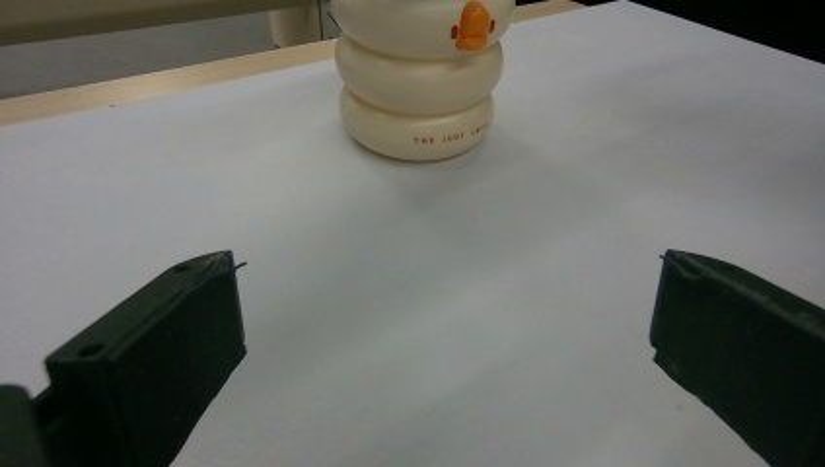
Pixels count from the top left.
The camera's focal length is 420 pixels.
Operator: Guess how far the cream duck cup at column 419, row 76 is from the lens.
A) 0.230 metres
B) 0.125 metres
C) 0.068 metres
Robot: A)
